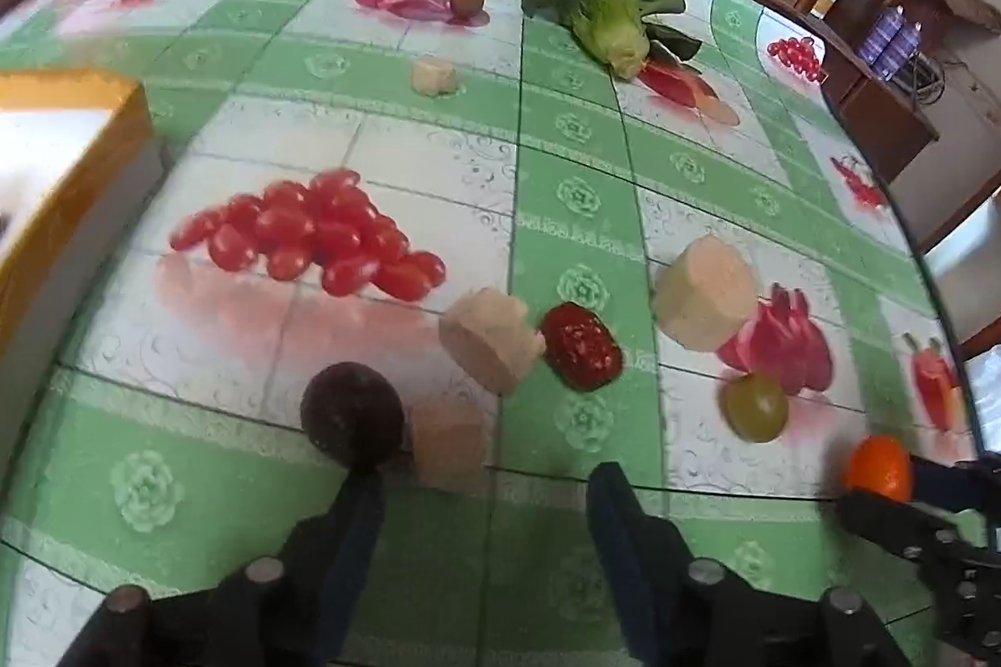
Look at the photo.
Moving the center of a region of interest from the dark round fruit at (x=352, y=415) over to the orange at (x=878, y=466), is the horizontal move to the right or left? right
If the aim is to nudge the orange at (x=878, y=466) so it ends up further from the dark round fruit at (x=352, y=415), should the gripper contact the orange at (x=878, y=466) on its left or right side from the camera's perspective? left
